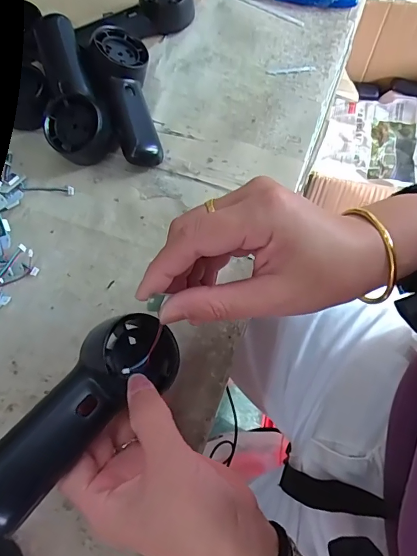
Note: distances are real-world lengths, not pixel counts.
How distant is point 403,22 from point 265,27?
1.522 feet

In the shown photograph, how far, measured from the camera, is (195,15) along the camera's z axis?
477 mm

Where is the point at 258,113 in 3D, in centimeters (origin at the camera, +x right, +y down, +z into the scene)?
(5.2, -17.1, 42.7)

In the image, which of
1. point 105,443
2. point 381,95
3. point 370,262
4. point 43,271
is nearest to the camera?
point 370,262

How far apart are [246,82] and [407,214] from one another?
25.5 cm

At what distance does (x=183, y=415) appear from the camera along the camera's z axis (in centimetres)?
32.6

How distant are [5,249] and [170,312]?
222mm

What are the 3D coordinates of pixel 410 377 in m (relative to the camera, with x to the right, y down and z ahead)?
(0.176, 0.087, 0.356)

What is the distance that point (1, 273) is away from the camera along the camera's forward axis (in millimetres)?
369

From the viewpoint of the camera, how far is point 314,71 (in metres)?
0.442

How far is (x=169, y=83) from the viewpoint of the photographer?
0.446 m

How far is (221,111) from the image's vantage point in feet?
1.403

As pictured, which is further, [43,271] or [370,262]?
[43,271]

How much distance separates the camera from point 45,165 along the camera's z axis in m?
0.412

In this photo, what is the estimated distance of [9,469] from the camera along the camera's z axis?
0.741ft

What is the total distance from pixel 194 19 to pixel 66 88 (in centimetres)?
18.3

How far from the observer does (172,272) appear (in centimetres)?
22.6

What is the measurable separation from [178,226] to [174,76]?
288 millimetres

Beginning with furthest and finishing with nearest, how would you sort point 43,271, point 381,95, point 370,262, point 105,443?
point 381,95, point 43,271, point 105,443, point 370,262

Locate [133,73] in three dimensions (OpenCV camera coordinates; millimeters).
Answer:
(-76, -206, 414)

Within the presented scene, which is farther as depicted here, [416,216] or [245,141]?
[245,141]

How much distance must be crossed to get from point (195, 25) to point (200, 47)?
3.6 centimetres

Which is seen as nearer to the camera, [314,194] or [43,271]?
[43,271]
